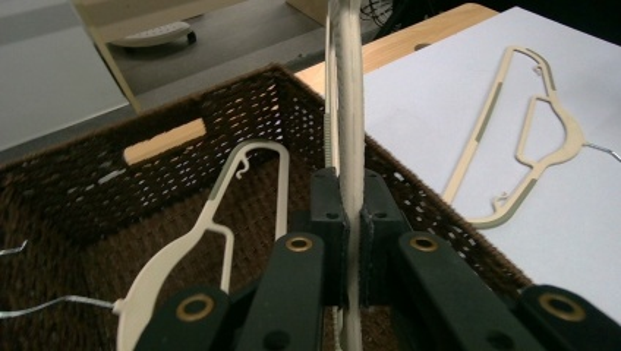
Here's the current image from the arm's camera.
In camera coordinates, the spot at pixel (x=198, y=272) has a depth of twelve inches.
Along the camera's viewing axis, the spot at pixel (x=566, y=261) is twelve inches out.
The distance from the camera to the spot at pixel (x=30, y=68) comes out to forty-two inches.
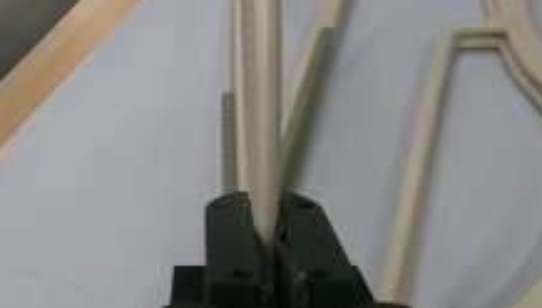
In camera coordinates, the spot at pixel (x=26, y=36) has a depth of sixty-three inches.
Along the camera's viewing axis, the spot at pixel (x=481, y=40) is nine inches out.
The distance from the camera to the spot at pixel (x=528, y=175) comes out to eight inches.
